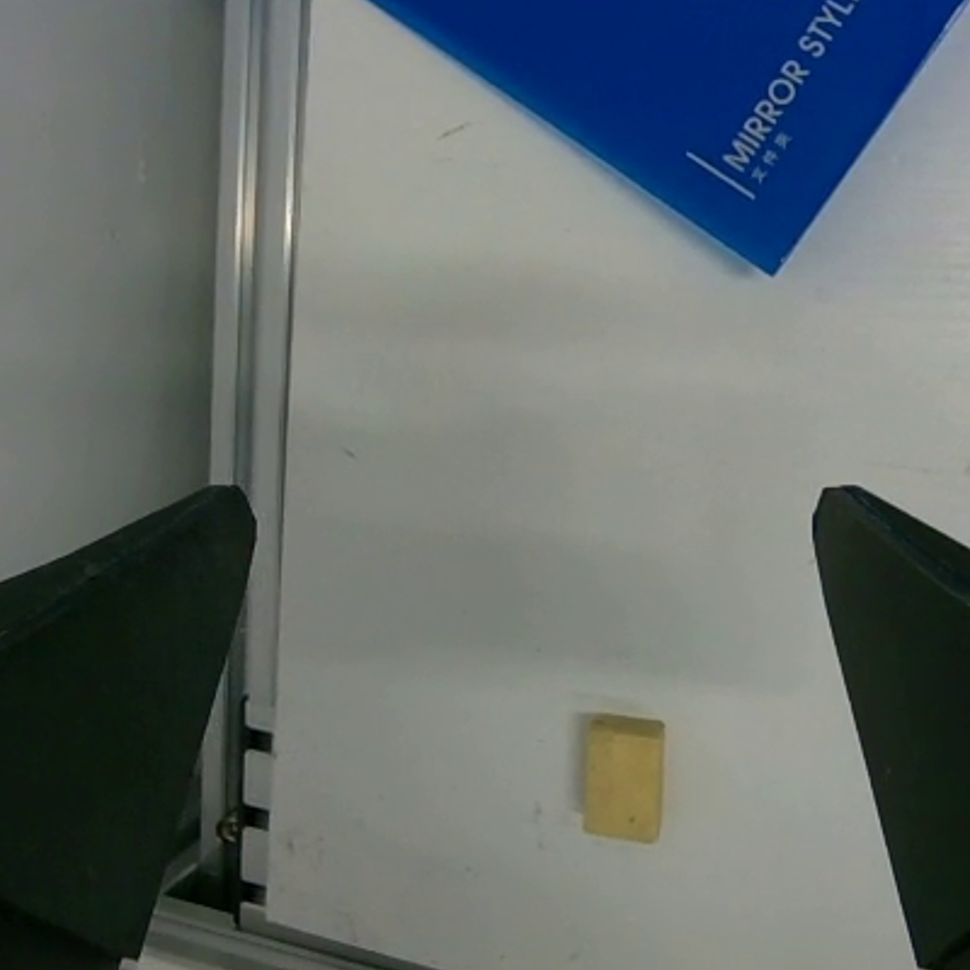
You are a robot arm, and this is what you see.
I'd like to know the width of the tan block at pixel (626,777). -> Maybe 2.1 cm.
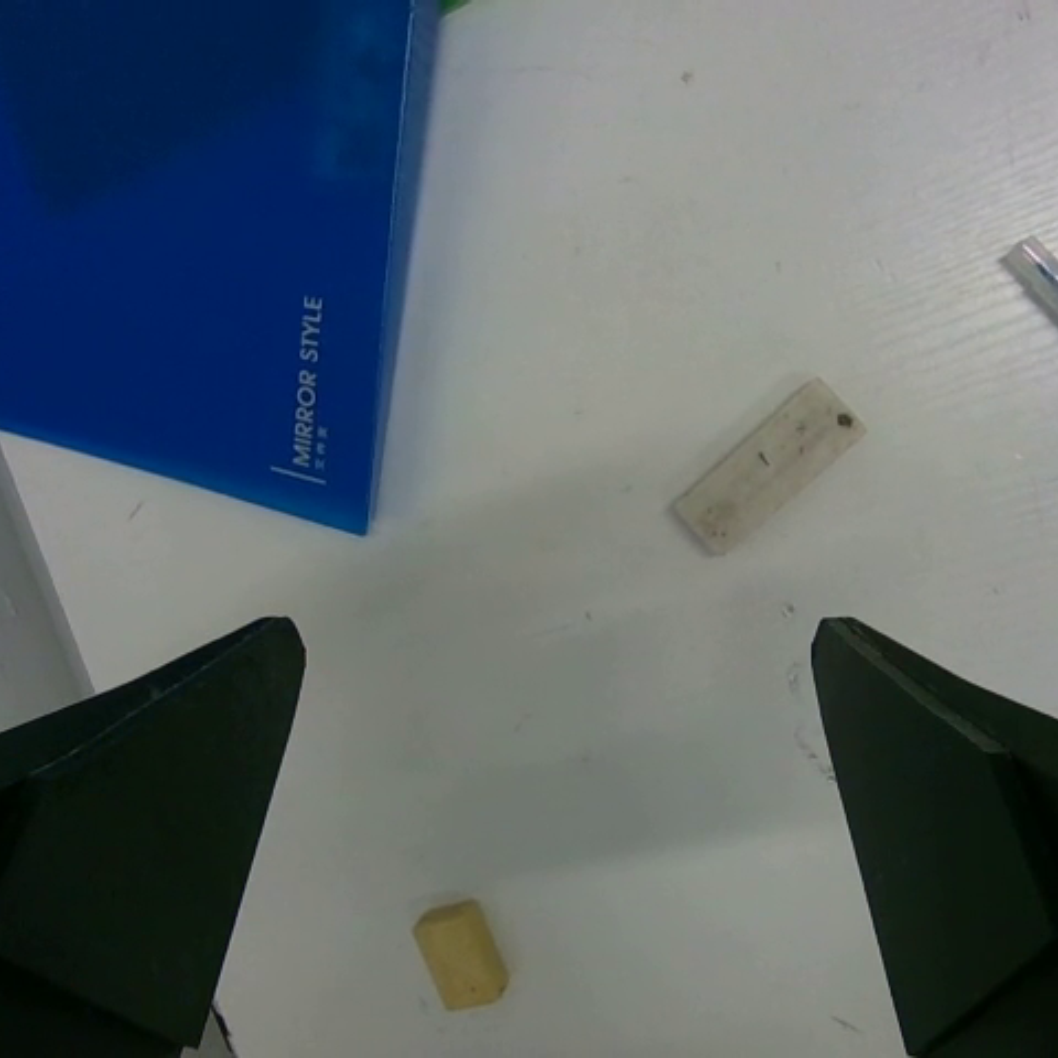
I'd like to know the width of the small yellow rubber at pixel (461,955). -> Maybe 2.5 cm.
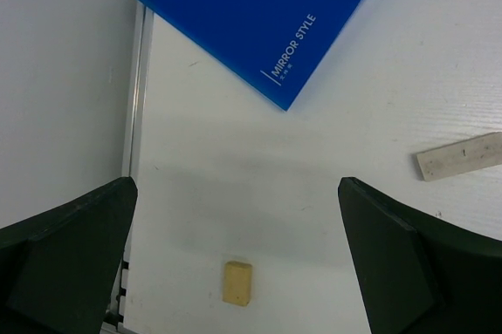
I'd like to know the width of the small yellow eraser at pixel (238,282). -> Maybe 2.3 cm.
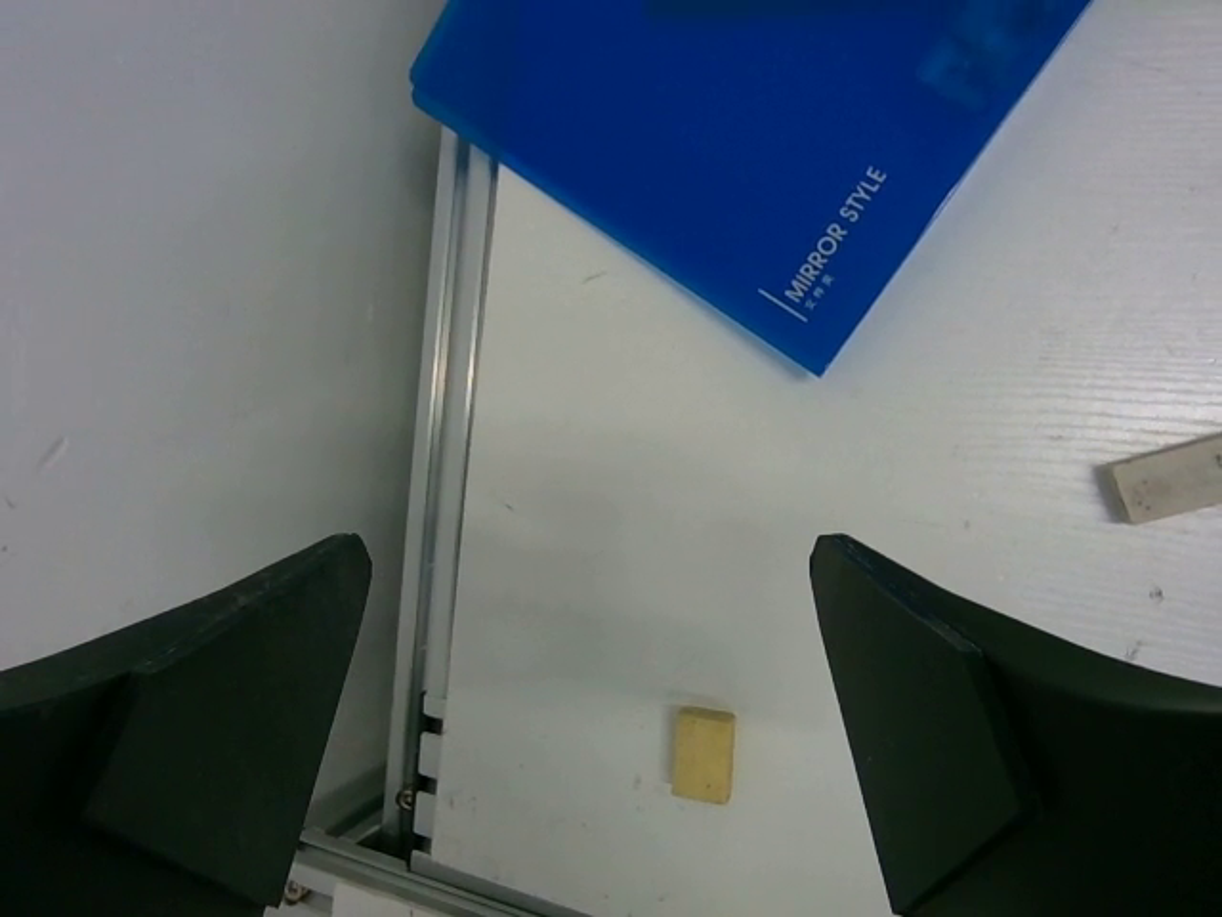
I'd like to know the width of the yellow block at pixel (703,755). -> Maybe 2.4 cm.
